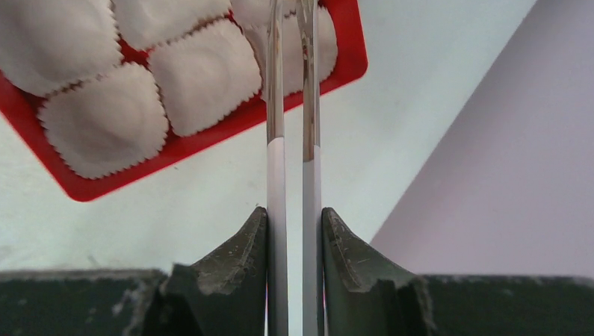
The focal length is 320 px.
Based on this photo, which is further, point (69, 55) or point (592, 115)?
point (592, 115)

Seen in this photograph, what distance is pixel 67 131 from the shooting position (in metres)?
0.239

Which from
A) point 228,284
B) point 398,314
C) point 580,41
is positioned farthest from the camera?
point 580,41

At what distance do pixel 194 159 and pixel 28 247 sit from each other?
15.4cm

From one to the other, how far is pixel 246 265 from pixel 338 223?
4.4 centimetres

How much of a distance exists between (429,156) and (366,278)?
16.77 inches

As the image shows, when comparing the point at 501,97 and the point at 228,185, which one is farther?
the point at 501,97

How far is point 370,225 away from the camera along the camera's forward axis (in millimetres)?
450

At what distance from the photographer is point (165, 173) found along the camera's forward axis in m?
0.297

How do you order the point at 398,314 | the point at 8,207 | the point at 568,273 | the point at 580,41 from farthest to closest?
the point at 580,41, the point at 568,273, the point at 8,207, the point at 398,314

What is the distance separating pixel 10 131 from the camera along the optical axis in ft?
0.767

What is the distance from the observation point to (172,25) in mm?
241

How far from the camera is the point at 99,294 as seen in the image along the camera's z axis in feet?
0.108

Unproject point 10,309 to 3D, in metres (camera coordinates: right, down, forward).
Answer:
(-0.029, 0.014, 0.032)

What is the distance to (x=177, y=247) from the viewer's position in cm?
33.0

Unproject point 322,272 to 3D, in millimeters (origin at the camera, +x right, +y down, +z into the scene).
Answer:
(9, 36, 111)

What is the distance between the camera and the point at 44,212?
262 mm

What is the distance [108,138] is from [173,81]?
0.072 metres

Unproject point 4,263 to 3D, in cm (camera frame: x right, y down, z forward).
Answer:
(-24.3, 7.9, 26.3)

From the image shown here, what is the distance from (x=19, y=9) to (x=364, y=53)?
0.244 metres

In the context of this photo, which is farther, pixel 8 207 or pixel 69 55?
pixel 8 207

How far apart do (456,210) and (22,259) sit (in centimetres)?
47.5

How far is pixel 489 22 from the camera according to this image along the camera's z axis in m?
0.413
